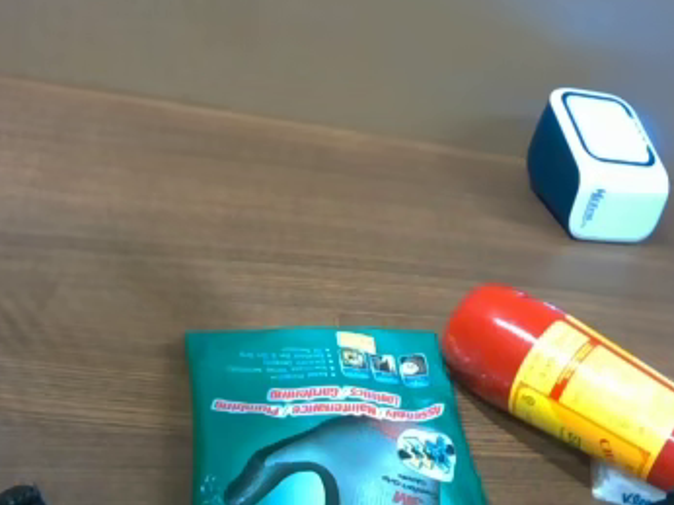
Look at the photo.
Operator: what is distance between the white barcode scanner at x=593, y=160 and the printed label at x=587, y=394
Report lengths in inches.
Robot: Around 10.9in.
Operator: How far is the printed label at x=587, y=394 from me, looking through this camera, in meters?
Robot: Around 0.297m.
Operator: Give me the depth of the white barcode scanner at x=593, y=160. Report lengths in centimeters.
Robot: Around 51.1cm.
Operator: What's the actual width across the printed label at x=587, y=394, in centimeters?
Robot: Around 7.1cm.
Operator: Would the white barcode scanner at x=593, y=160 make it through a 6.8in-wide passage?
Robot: Yes.
